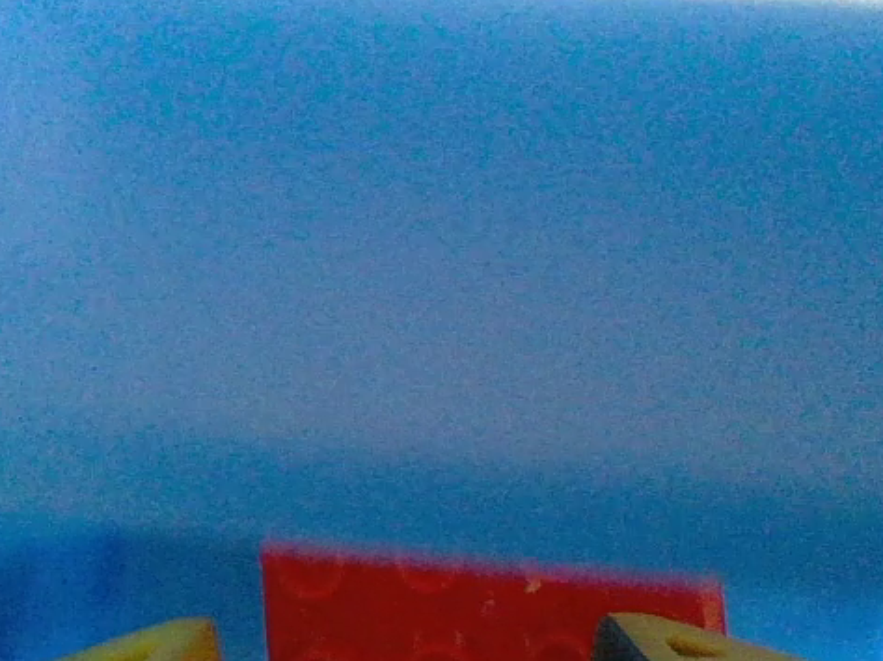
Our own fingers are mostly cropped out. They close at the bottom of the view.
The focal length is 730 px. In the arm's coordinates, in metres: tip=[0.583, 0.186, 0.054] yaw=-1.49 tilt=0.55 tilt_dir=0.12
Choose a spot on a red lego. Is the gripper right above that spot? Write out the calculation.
Red lego: at (380, 639)
Where the gripper would land: (408, 642)
Gap right in the image ≈ -0.004 m
Gap up in the image ≈ 0.000 m
Image right, in the arm's axes = (cos(yaw), sin(yaw)) = (cos(-1.49), sin(-1.49)) = (0.081, -0.997)
Image up, in the arm's axes = (-sin(yaw), cos(yaw)) = (0.997, 0.081)
Move = gap right × image right + gap up × image up = -0.004 × (0.081, -0.997) + 0.000 × (0.997, 0.081) = (0.000, 0.004) m
New position = tip + move = (0.583, 0.186) + (0.000, 0.004) = (0.583, 0.190) m
Distance to move = √(0.000² + 0.004²) = 0.004 m
Lined up (within 0.02 m)? 0.004 < 0.02, so yes
